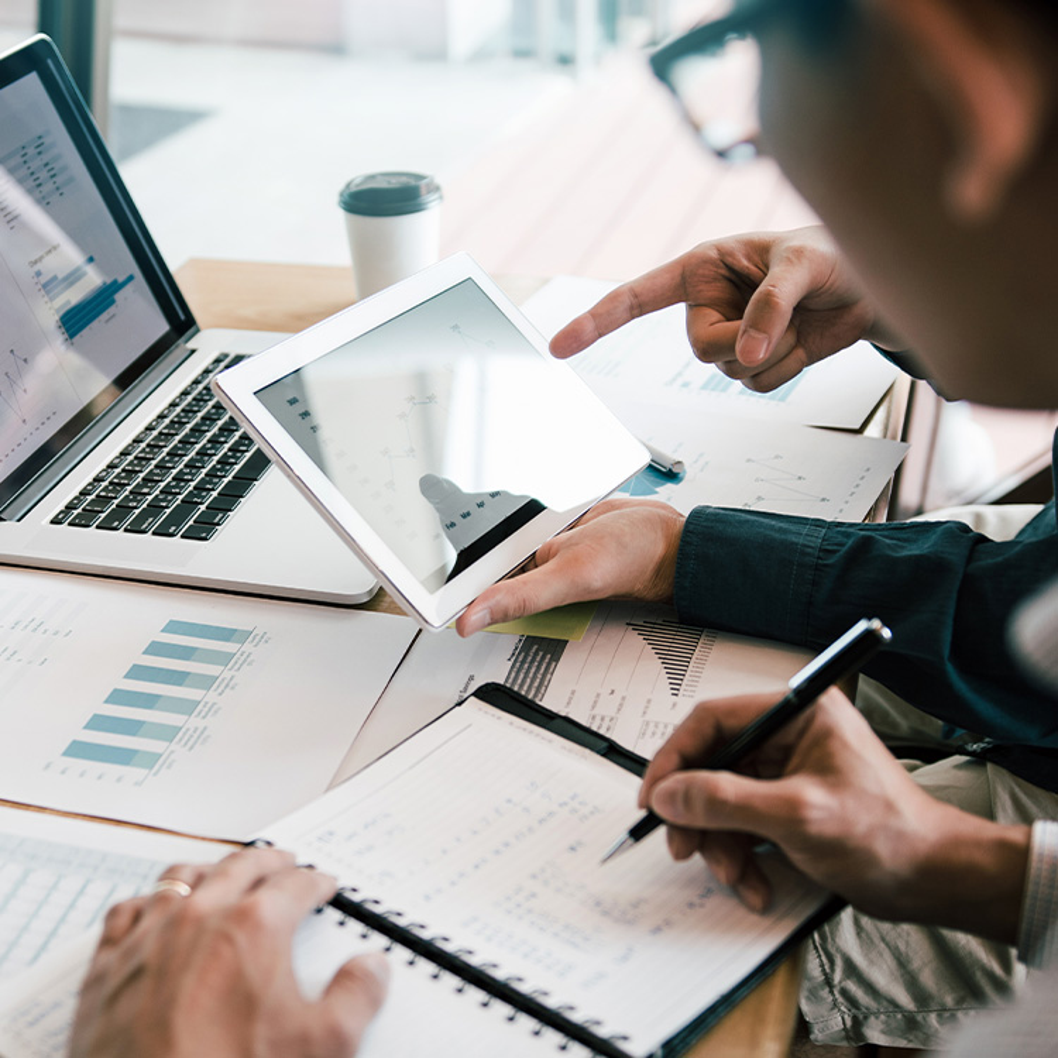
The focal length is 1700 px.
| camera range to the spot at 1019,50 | 21.9in |
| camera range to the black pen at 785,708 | 27.3in |
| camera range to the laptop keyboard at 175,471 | 38.2in |
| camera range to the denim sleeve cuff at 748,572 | 33.0in |
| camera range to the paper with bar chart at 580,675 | 32.0in |
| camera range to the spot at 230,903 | 26.4in |
